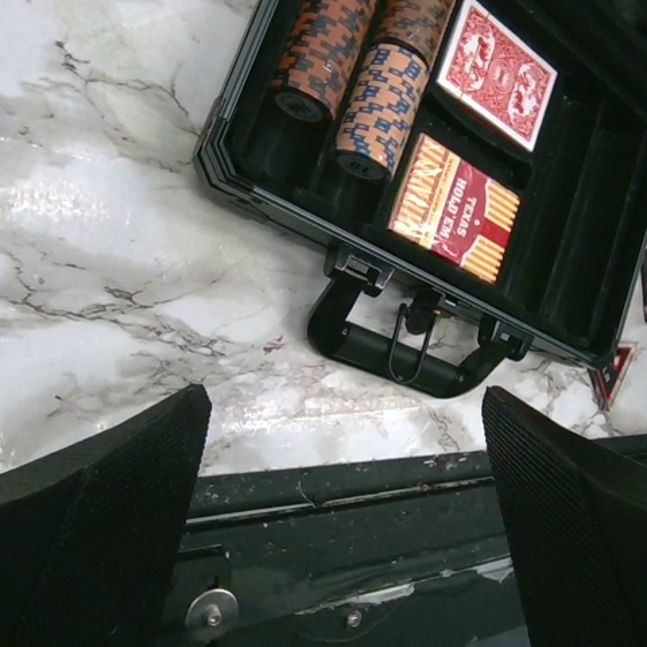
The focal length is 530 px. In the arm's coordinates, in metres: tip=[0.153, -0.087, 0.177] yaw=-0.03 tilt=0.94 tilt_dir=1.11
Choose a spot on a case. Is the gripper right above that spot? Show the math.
Case: pixel (631, 59)
Where the gripper would land: (205, 349)
Gap right in the picture ~ 0.289 m
Gap up in the picture ~ 0.200 m
Picture right, in the arm's axes = (cos(yaw), sin(yaw)) = (cos(-0.03), sin(-0.03)) = (1.000, -0.030)
Picture up, in the arm's axes = (-sin(yaw), cos(yaw)) = (0.030, 1.000)
Move = gap right * picture right + gap up * picture up = 0.289 * (1.000, -0.030) + 0.200 * (0.030, 1.000) = (0.295, 0.191) m
Target = tip + move = (0.153, -0.087) + (0.295, 0.191) = (0.448, 0.104) m
Distance to move = sqrt(0.295**2 + 0.191**2) = 0.351 m
Lined up (within 0.02 m)? 0.351 >= 0.02, so no
